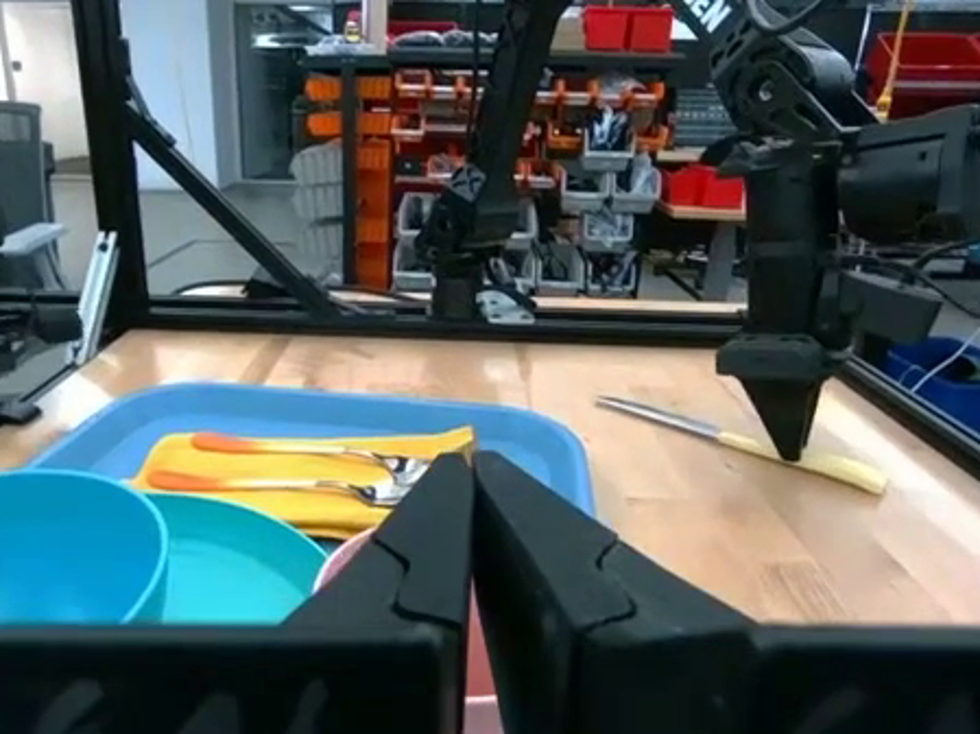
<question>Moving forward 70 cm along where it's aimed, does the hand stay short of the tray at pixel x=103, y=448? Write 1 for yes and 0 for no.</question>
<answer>0</answer>
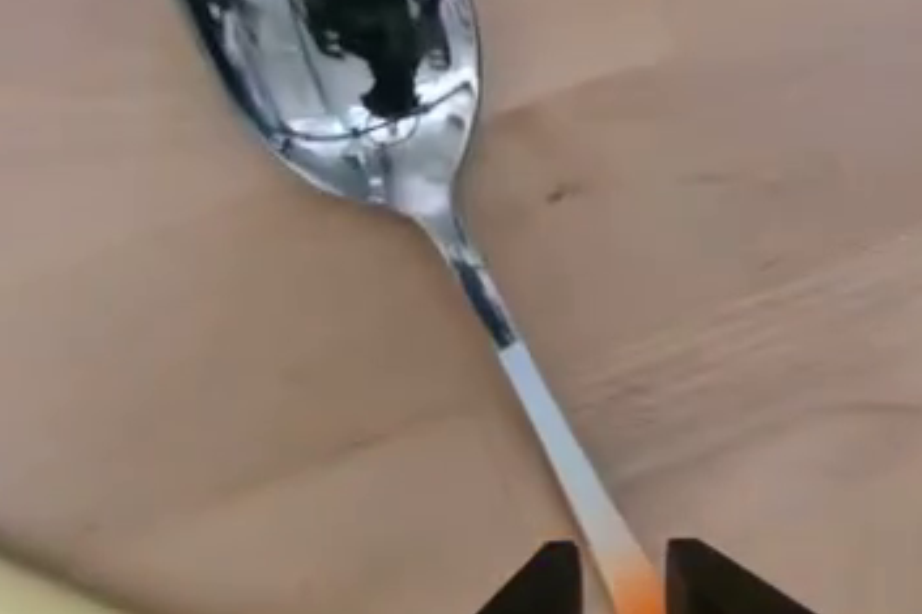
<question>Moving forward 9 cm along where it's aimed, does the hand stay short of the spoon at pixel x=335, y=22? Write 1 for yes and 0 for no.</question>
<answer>0</answer>
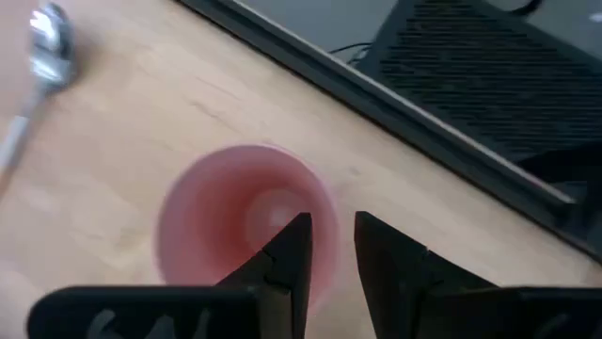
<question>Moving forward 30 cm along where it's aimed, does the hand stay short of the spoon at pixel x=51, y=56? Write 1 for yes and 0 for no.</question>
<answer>0</answer>
